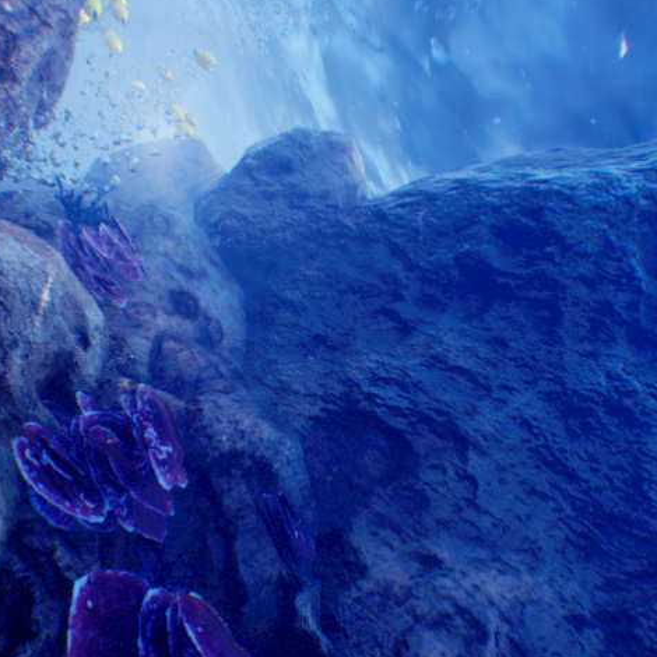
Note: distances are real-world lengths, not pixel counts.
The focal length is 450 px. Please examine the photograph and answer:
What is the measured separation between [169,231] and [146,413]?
4.62 metres

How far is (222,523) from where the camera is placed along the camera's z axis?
470 cm

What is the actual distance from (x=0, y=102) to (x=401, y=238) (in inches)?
204

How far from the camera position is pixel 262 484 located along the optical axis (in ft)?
16.4

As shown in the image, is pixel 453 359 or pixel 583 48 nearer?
pixel 453 359

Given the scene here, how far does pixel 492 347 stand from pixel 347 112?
15.7 metres

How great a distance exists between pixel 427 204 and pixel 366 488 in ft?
14.4

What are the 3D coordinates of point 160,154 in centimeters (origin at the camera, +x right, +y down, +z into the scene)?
(-477, -488, 1279)

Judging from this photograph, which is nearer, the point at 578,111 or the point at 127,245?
the point at 127,245

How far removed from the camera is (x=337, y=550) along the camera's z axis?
15.2 ft

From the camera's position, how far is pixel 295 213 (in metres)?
8.00

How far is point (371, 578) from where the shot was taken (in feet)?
13.9

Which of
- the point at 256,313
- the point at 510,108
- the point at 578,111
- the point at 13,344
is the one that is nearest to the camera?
the point at 13,344

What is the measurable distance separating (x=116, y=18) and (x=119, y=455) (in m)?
14.1

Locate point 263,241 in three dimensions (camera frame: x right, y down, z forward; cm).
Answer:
(-117, -154, 805)

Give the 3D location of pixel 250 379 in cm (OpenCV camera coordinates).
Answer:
(-115, 77, 655)

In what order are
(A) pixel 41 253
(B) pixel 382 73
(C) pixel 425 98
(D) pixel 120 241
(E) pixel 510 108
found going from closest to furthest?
(A) pixel 41 253
(D) pixel 120 241
(E) pixel 510 108
(C) pixel 425 98
(B) pixel 382 73

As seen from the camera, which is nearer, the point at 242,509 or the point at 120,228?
the point at 242,509

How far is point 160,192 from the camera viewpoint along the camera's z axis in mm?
12460

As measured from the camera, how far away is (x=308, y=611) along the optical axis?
12.8 ft

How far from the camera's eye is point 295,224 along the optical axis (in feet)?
25.9

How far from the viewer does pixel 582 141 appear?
9.94 m

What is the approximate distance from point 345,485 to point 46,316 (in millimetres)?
3520
